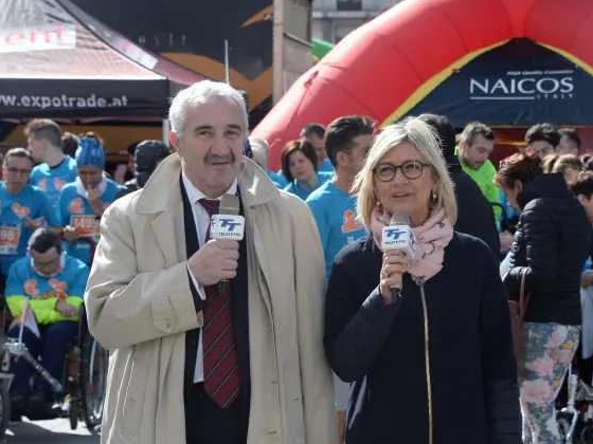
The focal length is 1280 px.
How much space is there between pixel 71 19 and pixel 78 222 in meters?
5.27

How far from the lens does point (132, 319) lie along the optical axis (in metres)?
3.55

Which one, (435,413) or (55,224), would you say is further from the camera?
(55,224)

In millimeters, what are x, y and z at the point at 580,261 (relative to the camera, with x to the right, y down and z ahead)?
(1349, 189, 6026)

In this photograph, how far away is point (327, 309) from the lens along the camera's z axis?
380cm

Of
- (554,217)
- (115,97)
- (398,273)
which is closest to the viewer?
(398,273)

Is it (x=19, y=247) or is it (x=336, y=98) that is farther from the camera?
(x=336, y=98)

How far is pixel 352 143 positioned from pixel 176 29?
11.7 meters

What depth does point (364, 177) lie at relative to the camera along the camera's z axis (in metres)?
3.88

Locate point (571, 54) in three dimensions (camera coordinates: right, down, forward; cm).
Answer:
(294, -180, 1359)

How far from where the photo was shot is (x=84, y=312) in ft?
27.8

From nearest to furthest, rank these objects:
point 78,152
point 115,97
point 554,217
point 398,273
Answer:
1. point 398,273
2. point 554,217
3. point 78,152
4. point 115,97

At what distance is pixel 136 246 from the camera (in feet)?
12.2

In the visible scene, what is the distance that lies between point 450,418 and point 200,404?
0.72m

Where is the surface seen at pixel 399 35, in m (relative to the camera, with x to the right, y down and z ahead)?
(1.10, -1.99, 13.55)

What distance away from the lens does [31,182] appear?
1039cm

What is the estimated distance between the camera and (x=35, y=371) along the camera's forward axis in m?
8.59

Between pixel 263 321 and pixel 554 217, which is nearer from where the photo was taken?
pixel 263 321

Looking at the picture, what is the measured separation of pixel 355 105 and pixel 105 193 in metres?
4.33

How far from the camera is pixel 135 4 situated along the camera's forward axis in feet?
56.4

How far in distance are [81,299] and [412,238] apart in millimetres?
5480

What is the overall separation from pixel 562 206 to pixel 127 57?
7991 mm

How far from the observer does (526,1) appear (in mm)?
13659
